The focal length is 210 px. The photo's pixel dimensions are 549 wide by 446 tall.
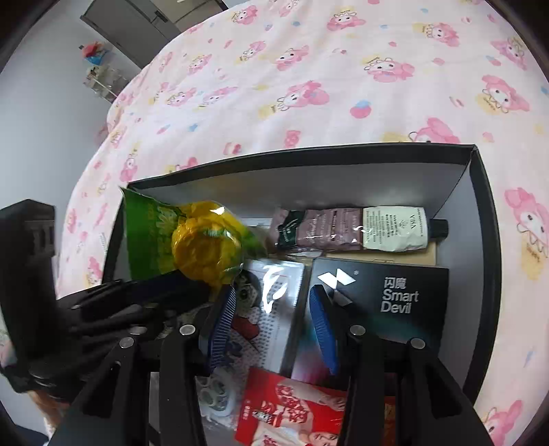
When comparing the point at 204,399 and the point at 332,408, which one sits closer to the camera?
the point at 332,408

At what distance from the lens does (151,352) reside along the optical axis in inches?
2.51

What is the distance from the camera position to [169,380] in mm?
49

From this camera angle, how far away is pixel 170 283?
131 millimetres

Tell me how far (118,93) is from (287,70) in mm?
2375

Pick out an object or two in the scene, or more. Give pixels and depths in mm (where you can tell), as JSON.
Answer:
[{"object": "tube", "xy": [353, 230], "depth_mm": 143}, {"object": "black box", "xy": [480, 191]}, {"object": "black carton", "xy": [391, 295], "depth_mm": 119}, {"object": "pink cartoon-print bedspread", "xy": [308, 85], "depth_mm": 255}, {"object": "red packet", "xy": [292, 411], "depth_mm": 118}]

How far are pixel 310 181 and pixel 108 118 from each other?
4.096ft

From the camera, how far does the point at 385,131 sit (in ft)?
0.62

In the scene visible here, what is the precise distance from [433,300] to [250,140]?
26.4cm

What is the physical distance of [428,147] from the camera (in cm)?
7.6

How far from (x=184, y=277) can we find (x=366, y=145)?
0.14 m

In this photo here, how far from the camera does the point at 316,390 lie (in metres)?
0.12

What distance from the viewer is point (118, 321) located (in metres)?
0.08

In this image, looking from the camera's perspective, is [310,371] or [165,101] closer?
[310,371]

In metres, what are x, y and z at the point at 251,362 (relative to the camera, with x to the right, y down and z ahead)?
(-0.016, 0.101, 0.146)

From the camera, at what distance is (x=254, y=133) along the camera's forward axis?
0.26 metres

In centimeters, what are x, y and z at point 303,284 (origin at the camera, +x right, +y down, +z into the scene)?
(2.3, 3.6, 14.9)

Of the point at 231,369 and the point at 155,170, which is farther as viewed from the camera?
the point at 155,170
